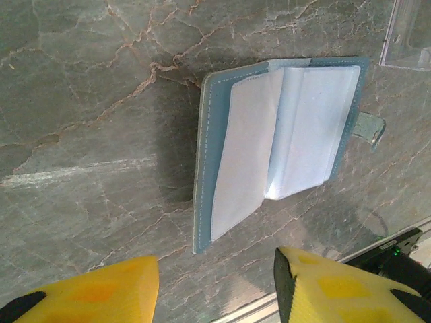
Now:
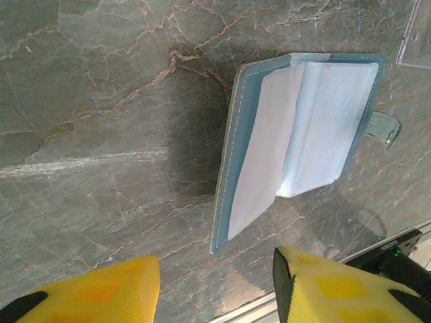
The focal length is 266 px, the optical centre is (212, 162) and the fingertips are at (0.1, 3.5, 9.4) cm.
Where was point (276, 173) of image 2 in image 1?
[261, 176]
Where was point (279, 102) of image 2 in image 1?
[256, 107]
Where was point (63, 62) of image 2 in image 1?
[46, 77]
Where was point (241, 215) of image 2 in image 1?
[224, 217]
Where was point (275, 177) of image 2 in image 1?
[260, 180]
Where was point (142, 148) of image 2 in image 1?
[127, 155]
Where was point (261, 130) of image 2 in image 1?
[238, 134]
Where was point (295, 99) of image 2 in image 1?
[276, 104]
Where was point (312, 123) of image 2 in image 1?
[295, 126]
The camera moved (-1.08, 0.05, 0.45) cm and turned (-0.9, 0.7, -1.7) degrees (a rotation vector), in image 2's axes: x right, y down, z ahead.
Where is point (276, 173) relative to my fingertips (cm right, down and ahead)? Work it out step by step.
Same point in image 1: (261, 176)
Lens distortion: small
Without the rotation = (261, 176) rotated by (0.9, -0.7, 1.7) degrees = (257, 173)
Shift in x = 257 - 276 = -19 px
Pixels from centre = 257 - 212 = 45 px
Depth = (focal length * move right - pixels from centre * move ahead) / shift = (266 * (-1.08) - 45 * 0.45) / (-19) = (-287.28 - 20.25) / (-19) = -307.53 / (-19) = 16.2 cm
Right of the camera = (x - centre x) * depth / focal length = (276 - 212) * 16.2 / 266 = 3.9 cm
Down from the camera = (y - centre y) * depth / focal length = (173 - 162) * 16.2 / 266 = 0.7 cm
From the fingertips = (right, down, depth) - fingertips = (3.9, 0.7, 16.2) - (0.1, 3.5, 9.4) = (3.8, -2.8, 6.8) cm
Between the fingers? no
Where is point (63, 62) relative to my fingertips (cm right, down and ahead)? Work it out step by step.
Same point in image 1: (46, 77)
Lens distortion: small
Without the rotation = (46, 77) rotated by (0.9, -0.7, 1.7) degrees = (43, 67)
Shift in x = 43 - 63 = -20 px
Pixels from centre = 43 - 212 = -169 px
Depth = (focal length * move right - pixels from centre * move ahead) / shift = (266 * (-1.08) - (-169) * 0.45) / (-20) = (-287.28 - (-76.05)) / (-20) = -211.23 / (-20) = 10.6 cm
Right of the camera = (x - centre x) * depth / focal length = (63 - 212) * 10.6 / 266 = -5.9 cm
Down from the camera = (y - centre y) * depth / focal length = (62 - 162) * 10.6 / 266 = -4.0 cm
From the fingertips = (right, down, depth) - fingertips = (-5.9, -4.0, 10.6) - (0.1, 3.5, 9.4) = (-6.0, -7.5, 1.2) cm
Between the fingers? no
